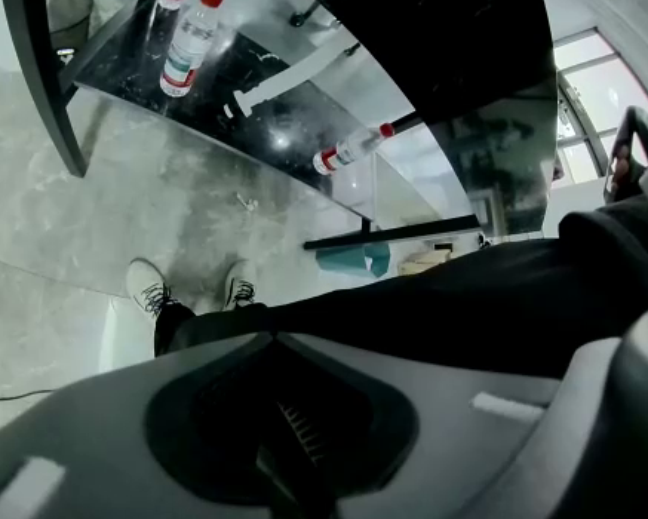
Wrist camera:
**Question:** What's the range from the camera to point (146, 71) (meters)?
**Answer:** 0.243

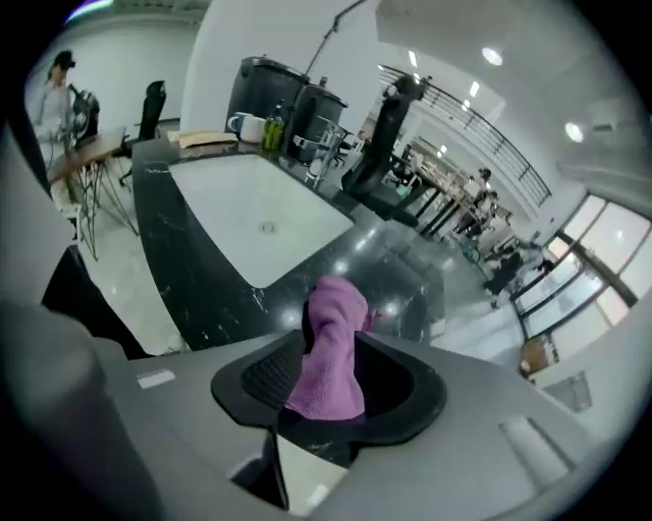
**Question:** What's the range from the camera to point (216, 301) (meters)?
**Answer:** 0.141

